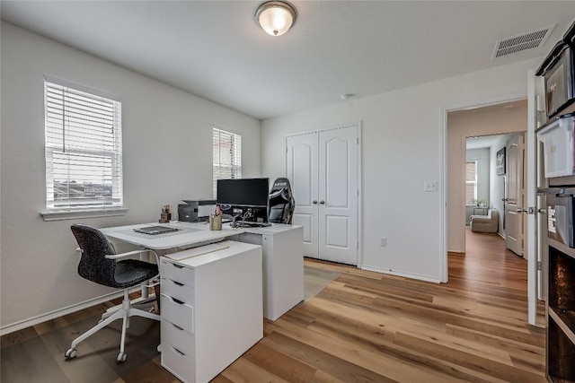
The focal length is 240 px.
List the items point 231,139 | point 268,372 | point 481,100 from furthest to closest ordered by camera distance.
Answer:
point 231,139
point 481,100
point 268,372

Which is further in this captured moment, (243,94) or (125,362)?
(243,94)

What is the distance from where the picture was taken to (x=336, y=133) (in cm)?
373

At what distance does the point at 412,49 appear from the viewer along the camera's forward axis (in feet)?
7.49

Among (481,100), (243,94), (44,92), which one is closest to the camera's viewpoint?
(44,92)

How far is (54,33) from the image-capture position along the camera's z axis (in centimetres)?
203

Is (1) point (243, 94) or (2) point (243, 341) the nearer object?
(2) point (243, 341)

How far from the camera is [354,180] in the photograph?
359cm

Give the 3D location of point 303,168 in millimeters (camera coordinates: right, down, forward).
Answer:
(271, -403, 4098)

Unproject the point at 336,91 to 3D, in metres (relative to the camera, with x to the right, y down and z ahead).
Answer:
(0.68, -1.38, 3.28)

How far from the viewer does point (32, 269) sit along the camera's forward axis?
2008mm

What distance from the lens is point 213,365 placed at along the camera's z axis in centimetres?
148

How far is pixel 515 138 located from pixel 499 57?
9.86 feet

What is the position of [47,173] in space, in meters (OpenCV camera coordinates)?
(-2.12, -0.16, 2.09)

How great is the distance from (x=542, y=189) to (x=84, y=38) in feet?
11.7

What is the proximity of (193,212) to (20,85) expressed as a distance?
1778 millimetres

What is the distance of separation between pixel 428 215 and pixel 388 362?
2005 millimetres

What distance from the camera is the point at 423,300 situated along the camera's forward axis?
2.48 metres

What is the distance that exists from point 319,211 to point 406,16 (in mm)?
2724

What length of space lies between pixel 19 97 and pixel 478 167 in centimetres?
1000

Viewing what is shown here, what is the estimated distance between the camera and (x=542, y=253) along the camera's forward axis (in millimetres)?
1973

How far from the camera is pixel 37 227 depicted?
6.66 feet

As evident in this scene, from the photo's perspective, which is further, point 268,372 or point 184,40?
point 184,40
